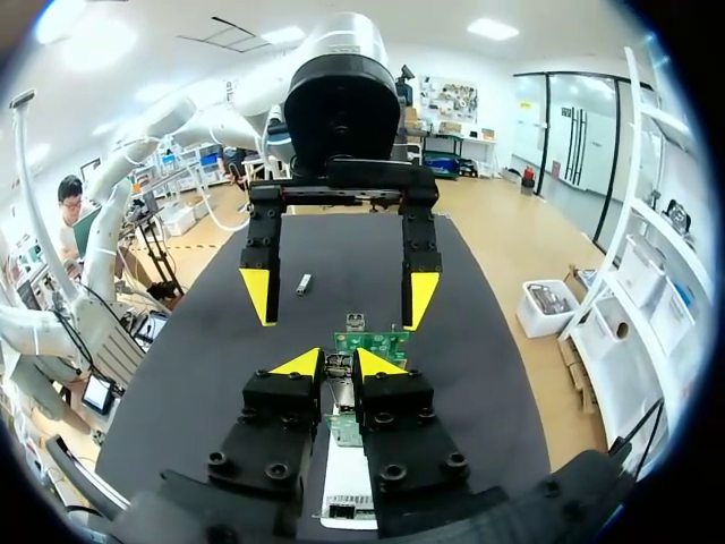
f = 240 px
**Question:** How far is the small silver optical module near (337,368) located from the surface at (444,152), in meters? Return JSON.
**Answer:** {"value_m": 4.35}

**Question:** How far apart, point to point, are the surface at (425,393) and the surface at (186,180), in meters? Return JSON.
**Answer:** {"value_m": 5.38}

**Question:** I'm wondering how far the surface at (408,132) is from the surface at (290,272). Report lengths in meters. Return JSON.
**Answer:** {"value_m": 2.19}

**Question:** Figure out whether the surface at (444,152) or the small silver optical module near (337,368) is nearer the camera. Return JSON.
**Answer:** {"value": "small silver optical module near (337,368)"}

